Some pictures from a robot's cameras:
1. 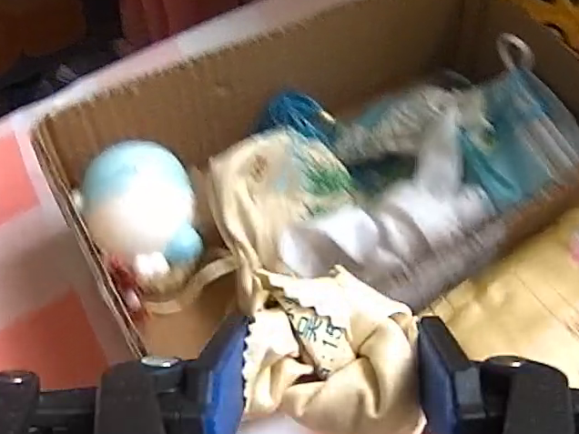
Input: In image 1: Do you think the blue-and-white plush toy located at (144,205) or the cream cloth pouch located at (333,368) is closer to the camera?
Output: cream cloth pouch
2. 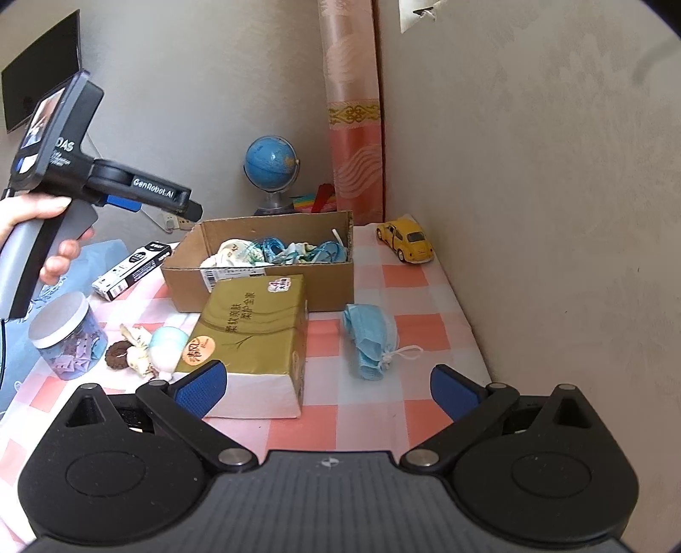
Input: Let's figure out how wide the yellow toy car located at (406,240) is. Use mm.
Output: 53
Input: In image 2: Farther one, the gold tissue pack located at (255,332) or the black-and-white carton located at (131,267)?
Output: black-and-white carton
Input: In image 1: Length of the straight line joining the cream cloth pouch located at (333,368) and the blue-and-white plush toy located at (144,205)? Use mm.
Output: 132
